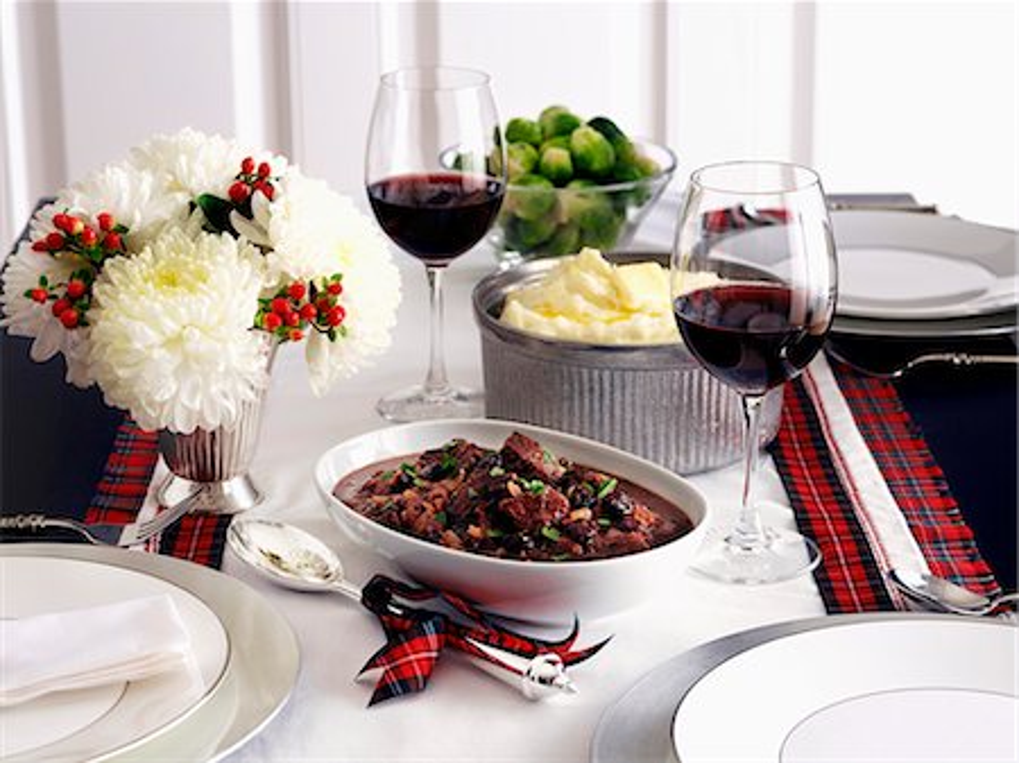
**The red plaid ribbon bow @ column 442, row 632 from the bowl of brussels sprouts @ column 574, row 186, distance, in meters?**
Roughly 0.597 meters in a straight line.

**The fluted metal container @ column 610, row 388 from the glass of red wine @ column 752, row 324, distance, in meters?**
Roughly 0.166 meters in a straight line.

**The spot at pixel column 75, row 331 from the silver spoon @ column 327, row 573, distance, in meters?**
Roughly 0.199 meters in a straight line.

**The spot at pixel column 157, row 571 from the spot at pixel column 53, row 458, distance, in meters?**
Roughly 0.246 meters in a straight line.

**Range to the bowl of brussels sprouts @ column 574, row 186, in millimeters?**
Estimated at 1855 millimeters.

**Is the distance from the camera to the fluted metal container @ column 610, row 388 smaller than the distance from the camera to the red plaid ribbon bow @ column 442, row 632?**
no

